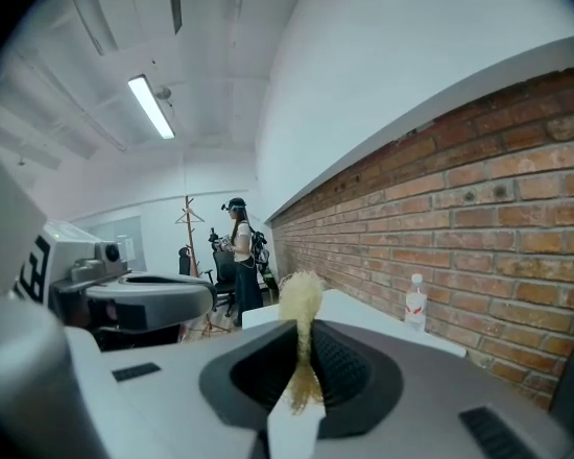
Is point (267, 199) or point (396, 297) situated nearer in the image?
point (396, 297)

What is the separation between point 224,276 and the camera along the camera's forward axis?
101.28 inches

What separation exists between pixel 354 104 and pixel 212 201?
9.965ft

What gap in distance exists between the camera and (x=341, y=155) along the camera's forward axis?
570 mm

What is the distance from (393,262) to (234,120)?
10.362 feet

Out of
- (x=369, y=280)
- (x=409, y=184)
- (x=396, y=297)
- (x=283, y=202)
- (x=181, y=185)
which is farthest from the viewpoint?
(x=181, y=185)

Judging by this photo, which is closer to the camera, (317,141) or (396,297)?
(396,297)

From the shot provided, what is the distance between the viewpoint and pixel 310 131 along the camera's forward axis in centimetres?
79.6

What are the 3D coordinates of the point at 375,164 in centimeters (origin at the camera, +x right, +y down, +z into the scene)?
(35.7, -27.8, 57.3)

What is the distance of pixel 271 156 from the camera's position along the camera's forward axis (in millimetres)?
1748

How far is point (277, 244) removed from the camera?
270.1 centimetres

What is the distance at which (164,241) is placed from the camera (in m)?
2.69

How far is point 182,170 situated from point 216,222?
1309mm

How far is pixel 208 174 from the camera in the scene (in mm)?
2981

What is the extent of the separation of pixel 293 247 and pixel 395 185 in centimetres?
136.3

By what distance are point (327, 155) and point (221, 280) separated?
260.1cm

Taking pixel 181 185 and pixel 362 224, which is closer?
pixel 362 224

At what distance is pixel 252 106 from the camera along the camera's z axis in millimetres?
2214

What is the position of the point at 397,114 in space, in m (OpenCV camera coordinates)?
(0.277, -0.312, 0.309)

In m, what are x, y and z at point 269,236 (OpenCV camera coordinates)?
(-0.341, 0.132, 3.105)

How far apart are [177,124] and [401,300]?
12.076 feet

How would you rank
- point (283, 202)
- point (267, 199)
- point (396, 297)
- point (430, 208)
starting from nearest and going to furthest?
point (430, 208)
point (396, 297)
point (283, 202)
point (267, 199)

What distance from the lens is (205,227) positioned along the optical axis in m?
2.90
